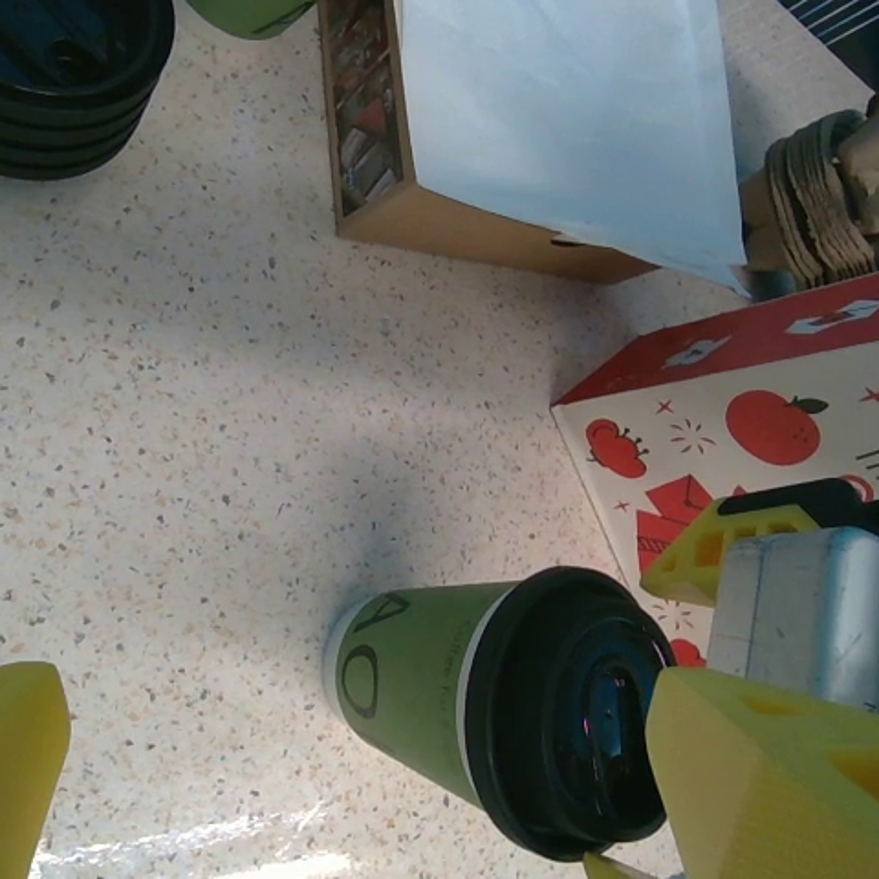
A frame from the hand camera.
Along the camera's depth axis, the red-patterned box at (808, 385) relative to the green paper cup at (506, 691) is farther.
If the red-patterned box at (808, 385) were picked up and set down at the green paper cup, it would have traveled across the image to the left.
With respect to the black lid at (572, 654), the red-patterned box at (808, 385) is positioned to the right in the frame.
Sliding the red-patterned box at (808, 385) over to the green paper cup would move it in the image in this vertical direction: down.
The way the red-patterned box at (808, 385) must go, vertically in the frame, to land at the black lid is down.
